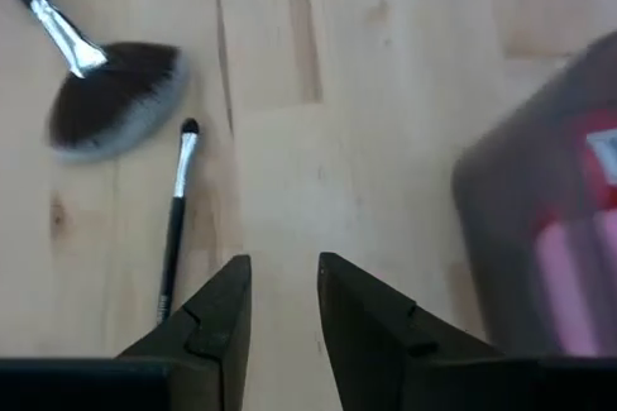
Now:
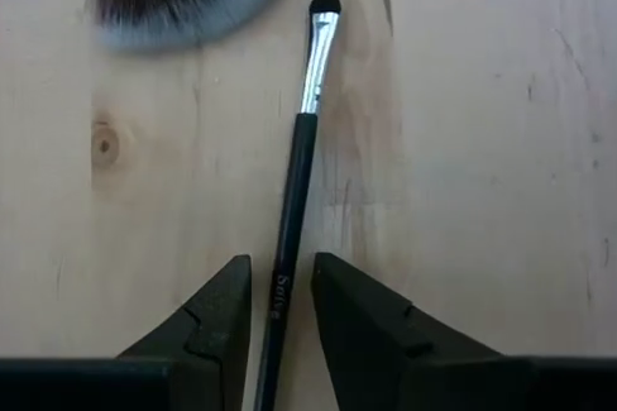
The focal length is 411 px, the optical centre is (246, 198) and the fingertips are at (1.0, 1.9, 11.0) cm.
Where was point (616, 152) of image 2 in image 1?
[372, 210]
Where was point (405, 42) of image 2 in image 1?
[243, 148]
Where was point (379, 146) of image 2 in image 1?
[225, 212]
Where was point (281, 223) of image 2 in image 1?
[164, 264]
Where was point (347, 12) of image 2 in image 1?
[205, 131]
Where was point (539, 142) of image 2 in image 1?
[324, 206]
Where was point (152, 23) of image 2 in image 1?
[83, 145]
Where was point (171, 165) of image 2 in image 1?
[99, 230]
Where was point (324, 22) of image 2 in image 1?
[189, 139]
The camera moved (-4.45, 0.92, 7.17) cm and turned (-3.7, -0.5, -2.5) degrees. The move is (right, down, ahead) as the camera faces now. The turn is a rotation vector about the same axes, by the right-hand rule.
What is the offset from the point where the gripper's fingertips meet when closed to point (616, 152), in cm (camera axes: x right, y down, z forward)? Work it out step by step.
Same point in image 1: (372, 210)
Lens distortion: small
Corrected for the turn = (372, 210) rotated by (3.7, 0.5, 2.5) degrees = (376, 189)
Shift in x = 376 - 616 = -240 px
Pixels from centre = 376 - 246 = 130 px
Depth = (focal length * move right - pixels from centre * move ahead) / shift = (411 * (-4.45) - 130 * 7.17) / (-240) = (-1828.95 - 932.1) / (-240) = -2761.05 / (-240) = 11.5 cm
Right of the camera = (x - centre x) * depth / focal length = (616 - 246) * 11.5 / 411 = 10.4 cm
Down from the camera = (y - centre y) * depth / focal length = (152 - 198) * 11.5 / 411 = -1.3 cm
From the fingertips = (right, down, depth) - fingertips = (10.4, -1.3, 11.5) - (1.0, 1.9, 11.0) = (9.4, -3.2, 0.5) cm
Between the fingers? no
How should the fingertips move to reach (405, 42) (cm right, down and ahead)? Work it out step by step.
Same point in image 1: (243, 148)
Lens distortion: small
Corrected for the turn = (243, 148) rotated by (3.7, 0.5, 2.5) degrees = (249, 121)
Shift in x = 249 - 405 = -156 px
Pixels from centre = 249 - 246 = 3 px
Depth = (focal length * move right - pixels from centre * move ahead) / shift = (411 * (-4.45) - 3 * 7.17) / (-156) = (-1828.95 - 21.51) / (-156) = -1850.46 / (-156) = 11.9 cm
Right of the camera = (x - centre x) * depth / focal length = (405 - 246) * 11.9 / 411 = 4.6 cm
Down from the camera = (y - centre y) * depth / focal length = (42 - 198) * 11.9 / 411 = -4.5 cm
From the fingertips = (right, down, depth) - fingertips = (4.6, -4.5, 11.9) - (1.0, 1.9, 11.0) = (3.6, -6.4, 0.9) cm
Between the fingers? no
